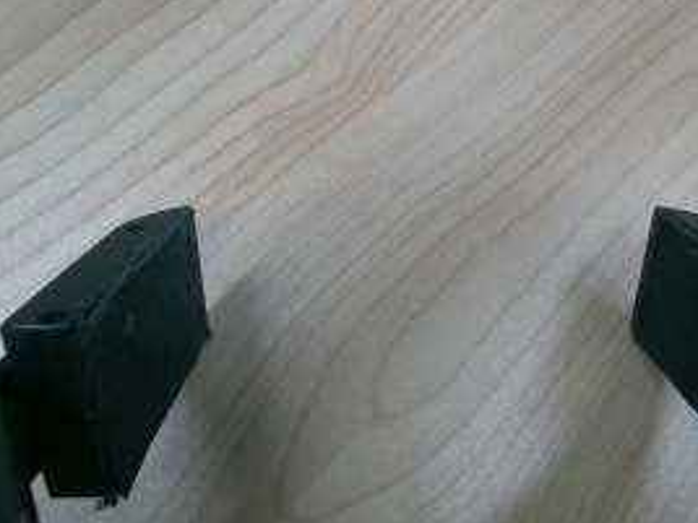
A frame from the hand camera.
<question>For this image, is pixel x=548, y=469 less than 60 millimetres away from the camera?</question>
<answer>No.</answer>
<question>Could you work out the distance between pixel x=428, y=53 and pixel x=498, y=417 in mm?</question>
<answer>82</answer>
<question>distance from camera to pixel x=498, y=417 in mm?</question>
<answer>96</answer>
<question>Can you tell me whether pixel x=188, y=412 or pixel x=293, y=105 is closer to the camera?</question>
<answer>pixel x=188, y=412</answer>
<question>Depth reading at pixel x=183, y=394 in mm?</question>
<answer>101</answer>
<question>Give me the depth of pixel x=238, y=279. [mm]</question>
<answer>109</answer>
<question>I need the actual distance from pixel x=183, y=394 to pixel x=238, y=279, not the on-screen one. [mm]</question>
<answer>23</answer>
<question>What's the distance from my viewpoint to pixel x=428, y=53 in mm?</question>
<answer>129</answer>
